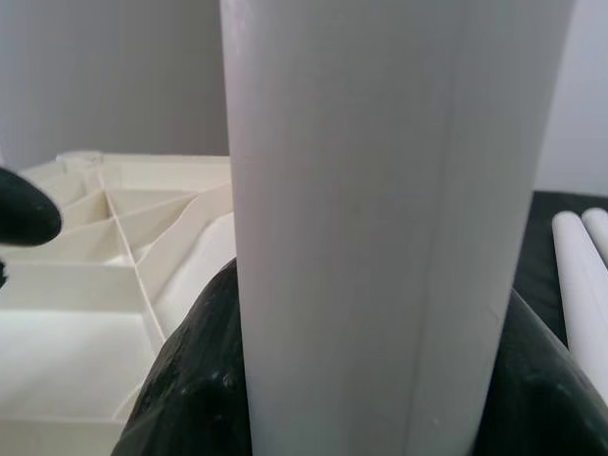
### Would you say the spot at (x=46, y=205) or the spot at (x=431, y=123) is farther from the camera?
spot at (x=46, y=205)

### i need the depth for the spot at (x=170, y=346)
Measure in inches. Number only.
2.5

### How far apart, point to point, are the spot at (x=391, y=404) and the spot at (x=431, y=123) in inches? Number only.
1.5

### How far into the scene is the spot at (x=115, y=253), counting from the camera in inches? Number only.
13.4

### How far off is the spot at (x=263, y=353) from the spot at (x=115, y=253) in inches? Number only.
12.7

### Find the depth of the spot at (x=263, y=353). Measure in inches. Number only.
2.2

### Find the distance between the spot at (x=279, y=319) and the camera. Measure in inches. Number only.
2.1

